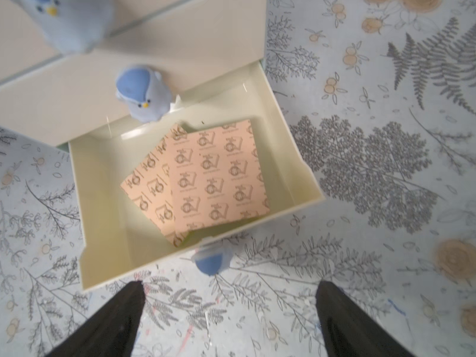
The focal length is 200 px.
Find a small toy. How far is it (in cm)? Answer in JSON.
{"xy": [144, 91], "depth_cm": 11.2}
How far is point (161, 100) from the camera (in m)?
0.122
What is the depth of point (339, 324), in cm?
7.8
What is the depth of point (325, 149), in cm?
18.5
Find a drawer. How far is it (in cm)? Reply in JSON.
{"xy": [126, 243], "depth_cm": 18.7}
